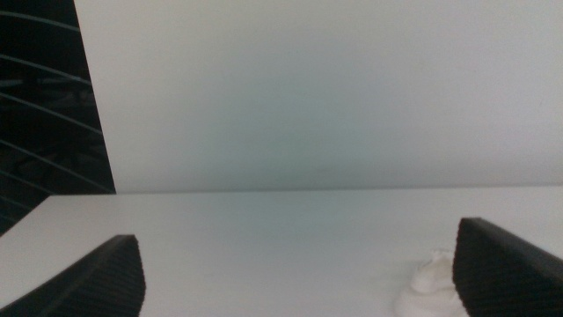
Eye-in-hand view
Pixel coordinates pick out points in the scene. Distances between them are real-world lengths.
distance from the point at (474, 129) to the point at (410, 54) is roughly 16.7 cm
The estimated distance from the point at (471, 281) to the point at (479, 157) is 61.8 cm.
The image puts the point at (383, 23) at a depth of 58.2 cm.
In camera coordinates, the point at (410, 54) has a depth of 59.9 cm.
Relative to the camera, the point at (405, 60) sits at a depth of 60.3 cm.
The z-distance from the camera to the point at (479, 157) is 66.4 cm.
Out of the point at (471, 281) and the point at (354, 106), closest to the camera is the point at (471, 281).
